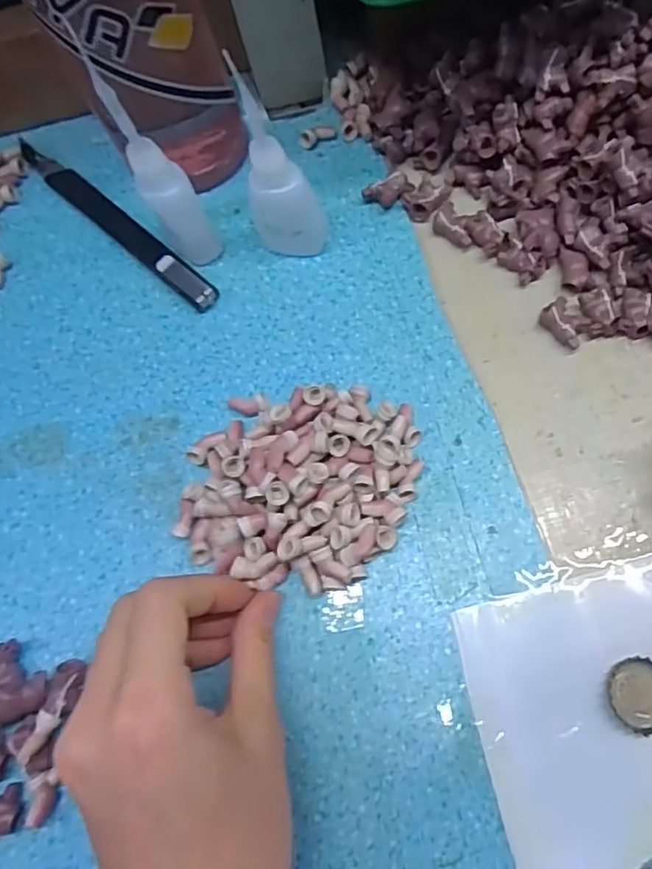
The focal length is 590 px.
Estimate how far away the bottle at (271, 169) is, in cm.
27.0
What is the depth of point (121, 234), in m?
0.31
